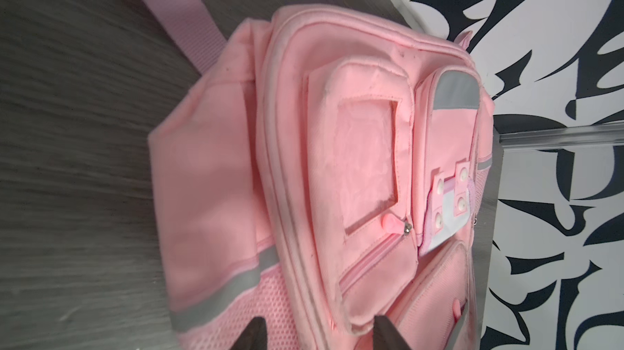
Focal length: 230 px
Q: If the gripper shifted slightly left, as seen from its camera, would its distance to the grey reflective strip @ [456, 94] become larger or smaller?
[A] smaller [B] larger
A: [B] larger
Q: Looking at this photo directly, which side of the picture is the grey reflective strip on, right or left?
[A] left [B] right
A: [B] right
